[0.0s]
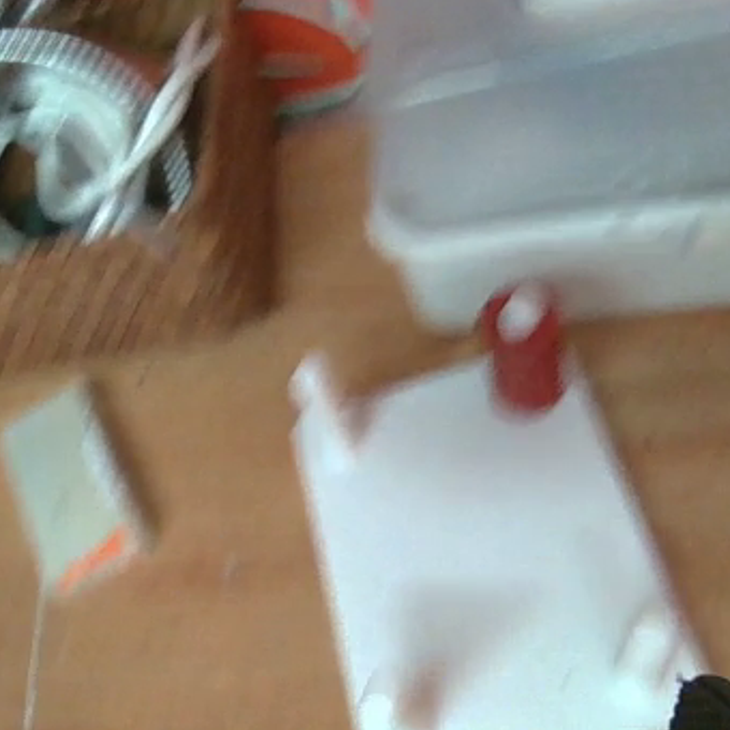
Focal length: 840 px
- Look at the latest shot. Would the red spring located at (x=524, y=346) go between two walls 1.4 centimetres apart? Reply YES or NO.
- NO
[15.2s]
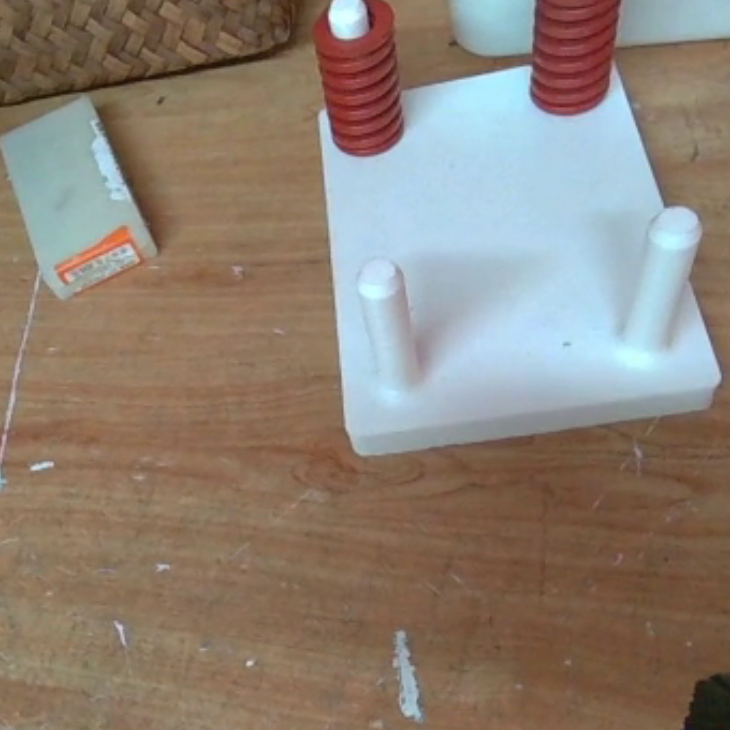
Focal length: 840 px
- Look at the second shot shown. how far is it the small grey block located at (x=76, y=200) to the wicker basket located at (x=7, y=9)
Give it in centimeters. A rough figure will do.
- The distance is about 10 centimetres.
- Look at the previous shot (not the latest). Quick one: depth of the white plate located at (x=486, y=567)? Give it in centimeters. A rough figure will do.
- Around 32 centimetres.
